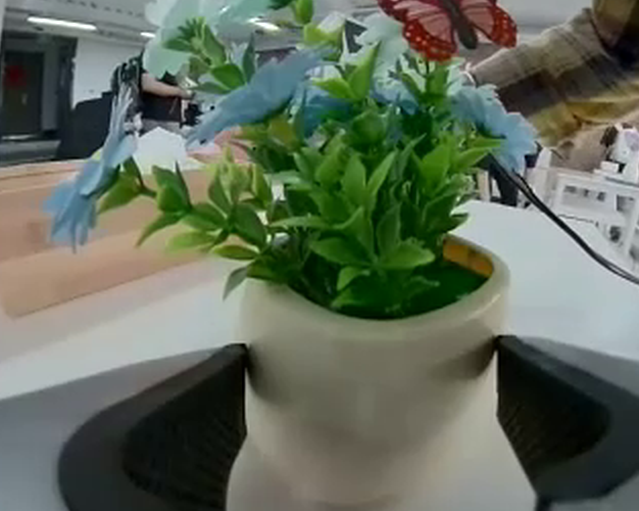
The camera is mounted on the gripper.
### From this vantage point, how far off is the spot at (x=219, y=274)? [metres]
Close to 0.273 metres.

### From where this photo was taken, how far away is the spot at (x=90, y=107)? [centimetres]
140.6 centimetres from the camera.

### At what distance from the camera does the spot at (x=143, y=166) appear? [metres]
0.285 metres.

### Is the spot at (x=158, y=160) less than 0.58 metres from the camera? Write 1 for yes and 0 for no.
1

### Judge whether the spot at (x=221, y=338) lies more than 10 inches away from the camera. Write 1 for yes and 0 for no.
0

